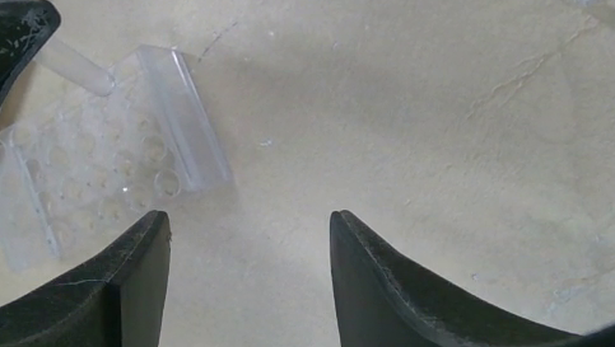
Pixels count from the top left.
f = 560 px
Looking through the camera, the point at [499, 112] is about 9.9in away.
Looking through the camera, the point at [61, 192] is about 12.7in away.
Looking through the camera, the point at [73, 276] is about 3.7in away.
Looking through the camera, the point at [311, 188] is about 10.9in away.
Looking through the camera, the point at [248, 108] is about 11.1in away.
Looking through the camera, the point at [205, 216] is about 11.7in away.
